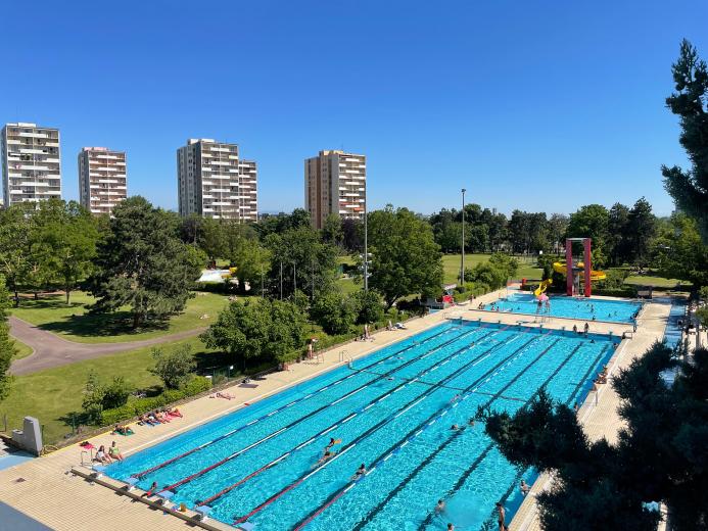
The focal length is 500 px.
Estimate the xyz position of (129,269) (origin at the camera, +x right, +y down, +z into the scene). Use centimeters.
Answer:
(-1484, 24, 3328)

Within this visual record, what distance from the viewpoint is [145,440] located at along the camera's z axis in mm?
17578

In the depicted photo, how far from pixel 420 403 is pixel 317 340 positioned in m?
8.98

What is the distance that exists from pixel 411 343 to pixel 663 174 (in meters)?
24.5

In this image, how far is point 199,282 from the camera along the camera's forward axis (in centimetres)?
5328

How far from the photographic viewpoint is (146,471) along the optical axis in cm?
1577

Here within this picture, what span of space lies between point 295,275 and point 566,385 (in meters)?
21.2

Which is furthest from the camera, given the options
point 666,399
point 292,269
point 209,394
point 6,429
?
point 292,269

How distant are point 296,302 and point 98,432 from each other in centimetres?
1566

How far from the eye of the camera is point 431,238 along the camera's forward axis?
131 ft

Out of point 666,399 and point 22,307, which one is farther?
point 22,307

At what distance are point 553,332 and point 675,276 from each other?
18.9 m

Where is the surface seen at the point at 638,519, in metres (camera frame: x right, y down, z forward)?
(3.62, 3.23, 6.42)

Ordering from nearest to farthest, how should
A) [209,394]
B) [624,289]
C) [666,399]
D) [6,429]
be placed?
[666,399] → [6,429] → [209,394] → [624,289]

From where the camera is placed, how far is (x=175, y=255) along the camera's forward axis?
34.5 m

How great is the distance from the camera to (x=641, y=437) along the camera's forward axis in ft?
23.0

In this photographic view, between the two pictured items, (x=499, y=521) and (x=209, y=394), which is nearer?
(x=499, y=521)

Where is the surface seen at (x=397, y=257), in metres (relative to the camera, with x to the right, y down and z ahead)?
(3.30, -0.58, 37.91)

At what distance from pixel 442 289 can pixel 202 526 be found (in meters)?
29.2

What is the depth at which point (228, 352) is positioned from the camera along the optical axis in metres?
25.9

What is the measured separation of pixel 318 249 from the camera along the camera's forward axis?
126 ft

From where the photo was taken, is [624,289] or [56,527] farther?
[624,289]

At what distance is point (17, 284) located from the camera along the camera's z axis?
42.5 metres
